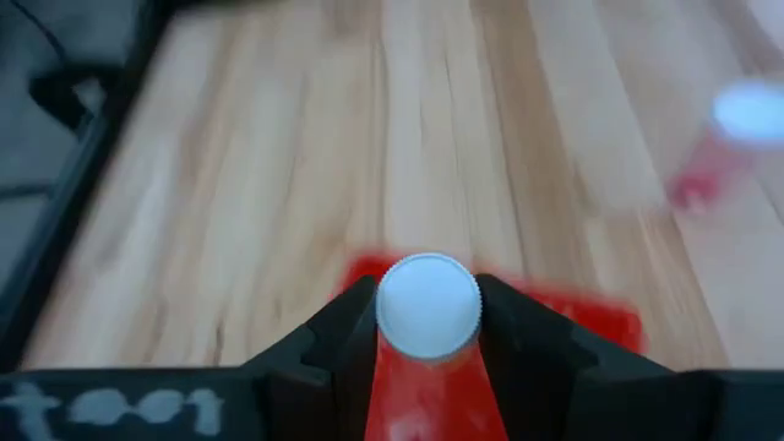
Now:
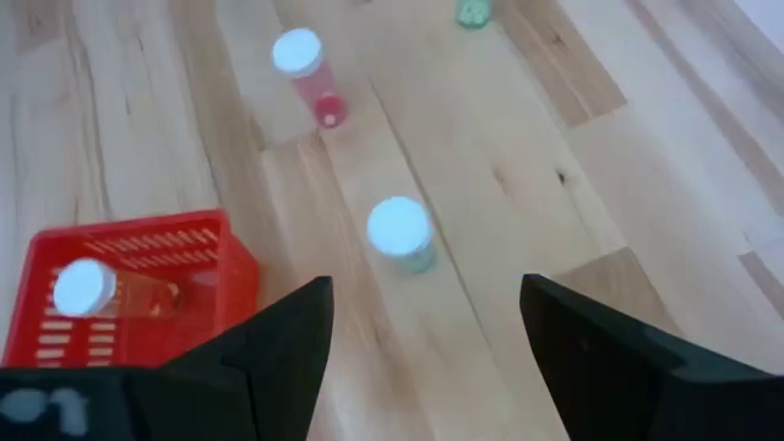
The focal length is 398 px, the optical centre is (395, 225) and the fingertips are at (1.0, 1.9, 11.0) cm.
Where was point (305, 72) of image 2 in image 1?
[743, 142]
